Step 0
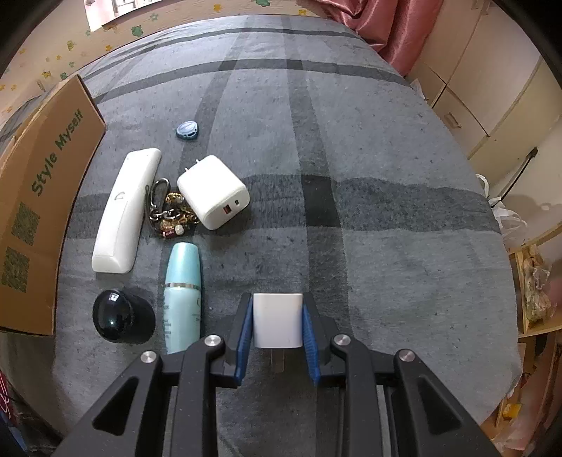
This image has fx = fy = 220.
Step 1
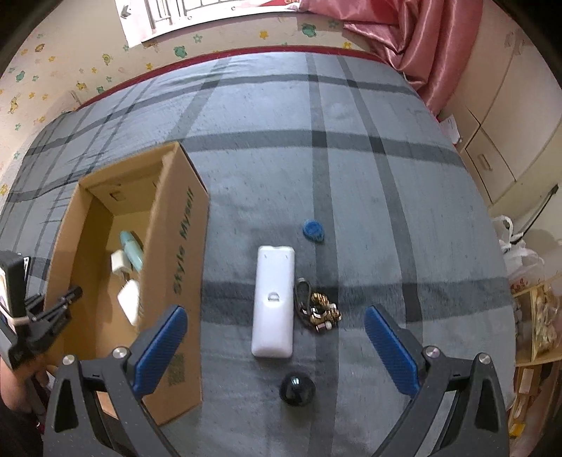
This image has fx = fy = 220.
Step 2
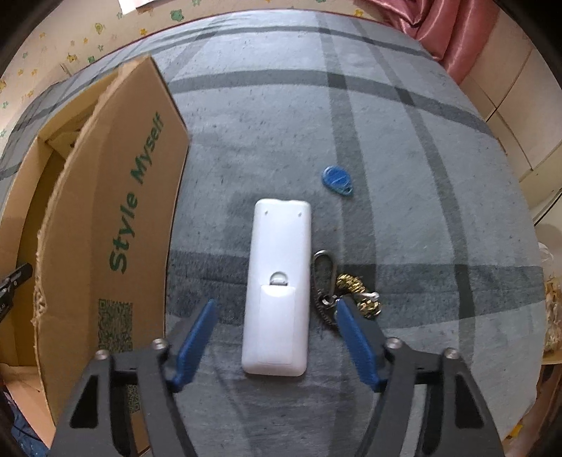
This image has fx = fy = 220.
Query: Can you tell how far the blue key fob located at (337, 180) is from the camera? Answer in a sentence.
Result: From the viewpoint of this photo, the blue key fob located at (337, 180) is 18.4 cm away.
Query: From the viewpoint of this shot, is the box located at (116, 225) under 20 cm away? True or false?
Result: True.
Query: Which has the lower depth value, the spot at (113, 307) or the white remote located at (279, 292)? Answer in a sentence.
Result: Of the spot at (113, 307) and the white remote located at (279, 292), the one in front from the camera's view is the spot at (113, 307).
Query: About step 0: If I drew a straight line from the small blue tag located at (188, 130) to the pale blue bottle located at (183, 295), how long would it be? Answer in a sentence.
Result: Measured point to point, the small blue tag located at (188, 130) and the pale blue bottle located at (183, 295) are 18.0 cm apart.
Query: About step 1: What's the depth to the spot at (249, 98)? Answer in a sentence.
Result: The spot at (249, 98) has a depth from the camera of 44.6 cm.
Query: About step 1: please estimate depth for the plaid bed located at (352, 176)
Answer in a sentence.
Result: Looking through the camera, the plaid bed located at (352, 176) is about 32.5 cm away.
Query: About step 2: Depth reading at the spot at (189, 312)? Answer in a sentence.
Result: Along the camera's viewing axis, the spot at (189, 312) is 15.3 cm out.
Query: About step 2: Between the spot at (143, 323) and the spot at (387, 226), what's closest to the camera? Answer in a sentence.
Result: Looking at the spot at (143, 323) and the spot at (387, 226), the camera sits closer to the spot at (143, 323).
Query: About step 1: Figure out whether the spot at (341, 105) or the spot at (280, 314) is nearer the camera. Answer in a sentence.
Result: Of the spot at (280, 314) and the spot at (341, 105), the one in front from the camera's view is the spot at (280, 314).
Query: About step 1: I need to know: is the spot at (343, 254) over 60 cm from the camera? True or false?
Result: False.
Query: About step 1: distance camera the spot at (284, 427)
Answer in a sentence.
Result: The range from the camera to the spot at (284, 427) is 18.2 cm.
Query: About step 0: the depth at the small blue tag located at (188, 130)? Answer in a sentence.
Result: The small blue tag located at (188, 130) is at a depth of 20.1 cm.
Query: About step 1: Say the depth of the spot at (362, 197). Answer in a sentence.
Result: The spot at (362, 197) appears at a camera distance of 30.7 cm.
